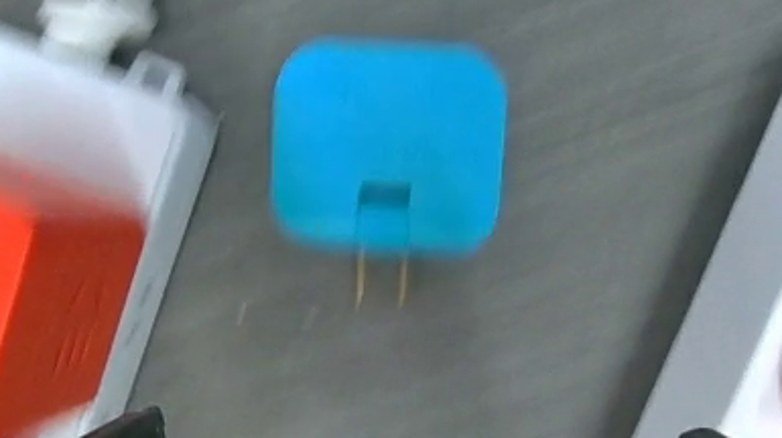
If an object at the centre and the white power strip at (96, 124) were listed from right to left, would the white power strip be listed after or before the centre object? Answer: After.
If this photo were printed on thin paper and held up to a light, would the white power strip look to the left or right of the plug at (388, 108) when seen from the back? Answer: Right.
